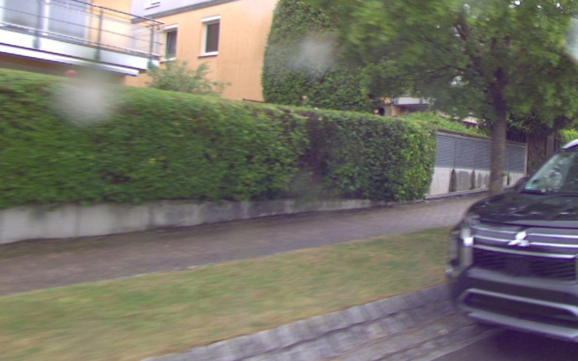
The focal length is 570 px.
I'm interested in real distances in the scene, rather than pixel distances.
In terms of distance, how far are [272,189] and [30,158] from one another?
4284 mm

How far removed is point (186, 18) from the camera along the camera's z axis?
22.9m

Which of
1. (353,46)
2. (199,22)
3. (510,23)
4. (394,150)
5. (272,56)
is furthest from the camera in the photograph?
(199,22)

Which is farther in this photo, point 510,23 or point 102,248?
point 102,248

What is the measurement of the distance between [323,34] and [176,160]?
3.21 m

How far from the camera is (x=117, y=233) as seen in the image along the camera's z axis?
957 centimetres

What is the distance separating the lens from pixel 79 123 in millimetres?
8384

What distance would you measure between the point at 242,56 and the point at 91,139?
40.6 feet

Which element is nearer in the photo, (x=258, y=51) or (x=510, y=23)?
(x=510, y=23)

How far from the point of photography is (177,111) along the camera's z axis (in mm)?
9247

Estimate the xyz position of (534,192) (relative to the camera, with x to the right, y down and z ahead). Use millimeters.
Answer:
(2276, 118, 5043)

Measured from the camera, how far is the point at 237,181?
10.3m

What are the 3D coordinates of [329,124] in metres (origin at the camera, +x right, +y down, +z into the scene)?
(0.83, -1.07, 11.42)

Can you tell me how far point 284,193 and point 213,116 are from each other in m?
2.66

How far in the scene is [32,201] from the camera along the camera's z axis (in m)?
8.80

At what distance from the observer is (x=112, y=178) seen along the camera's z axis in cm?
924

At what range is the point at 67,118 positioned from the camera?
8298 millimetres

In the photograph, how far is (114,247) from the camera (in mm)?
8510

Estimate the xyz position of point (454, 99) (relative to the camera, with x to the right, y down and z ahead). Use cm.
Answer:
(220, -104, 732)

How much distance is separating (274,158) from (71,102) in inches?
145

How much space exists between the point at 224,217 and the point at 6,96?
4113mm

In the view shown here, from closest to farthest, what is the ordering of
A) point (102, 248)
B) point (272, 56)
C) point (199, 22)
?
point (102, 248) → point (272, 56) → point (199, 22)

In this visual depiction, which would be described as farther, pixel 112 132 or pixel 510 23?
pixel 112 132
